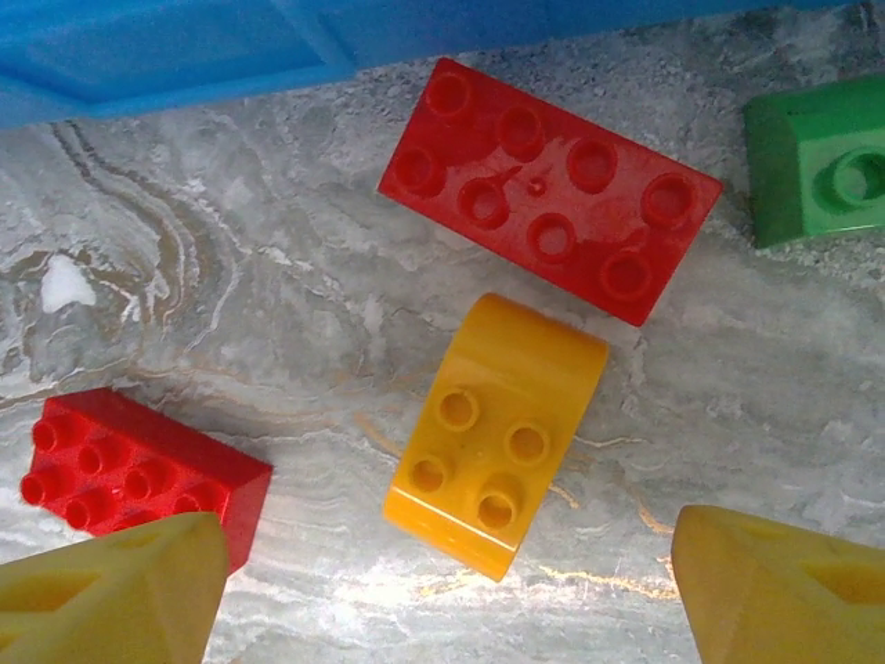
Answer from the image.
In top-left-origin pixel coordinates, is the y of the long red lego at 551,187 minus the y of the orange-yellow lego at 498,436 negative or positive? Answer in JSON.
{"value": "negative"}

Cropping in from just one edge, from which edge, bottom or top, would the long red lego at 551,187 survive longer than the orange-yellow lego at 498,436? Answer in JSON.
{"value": "bottom"}

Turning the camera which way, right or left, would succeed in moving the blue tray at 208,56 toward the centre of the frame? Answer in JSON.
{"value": "left"}

